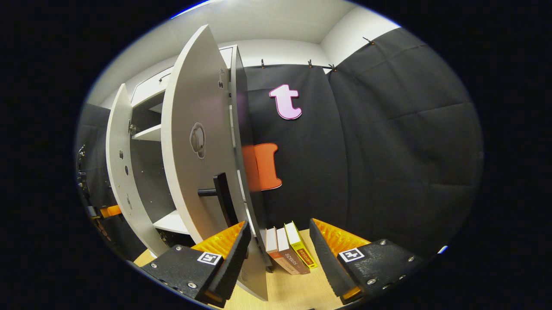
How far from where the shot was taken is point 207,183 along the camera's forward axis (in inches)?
5.97

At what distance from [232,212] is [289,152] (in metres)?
0.653

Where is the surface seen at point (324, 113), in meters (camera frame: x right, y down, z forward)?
(0.302, -0.316, 0.789)

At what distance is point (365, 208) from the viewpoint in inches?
24.67

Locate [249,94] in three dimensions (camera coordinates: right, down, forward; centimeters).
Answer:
(-17.5, -45.5, 76.4)

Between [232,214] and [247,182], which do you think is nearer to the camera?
[232,214]

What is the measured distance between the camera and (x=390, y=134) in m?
0.484

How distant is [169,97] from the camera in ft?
0.284

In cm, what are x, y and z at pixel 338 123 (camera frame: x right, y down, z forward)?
(39.1, -24.7, 78.5)

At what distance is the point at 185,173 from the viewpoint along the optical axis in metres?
0.107

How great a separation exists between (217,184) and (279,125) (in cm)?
70.3

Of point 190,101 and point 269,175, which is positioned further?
point 269,175

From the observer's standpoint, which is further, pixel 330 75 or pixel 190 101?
pixel 330 75

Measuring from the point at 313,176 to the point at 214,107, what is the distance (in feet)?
2.215

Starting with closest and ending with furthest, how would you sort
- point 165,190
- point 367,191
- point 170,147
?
point 170,147 → point 165,190 → point 367,191

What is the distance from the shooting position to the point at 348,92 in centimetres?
73.1

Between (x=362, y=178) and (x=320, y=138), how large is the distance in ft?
1.203

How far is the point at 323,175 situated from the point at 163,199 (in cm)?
88.1

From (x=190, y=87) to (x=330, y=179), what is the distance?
2.629 feet

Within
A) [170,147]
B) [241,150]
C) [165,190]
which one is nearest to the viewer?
[170,147]

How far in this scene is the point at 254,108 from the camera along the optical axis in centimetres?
76.3

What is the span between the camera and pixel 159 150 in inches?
20.04

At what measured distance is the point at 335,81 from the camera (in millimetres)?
824
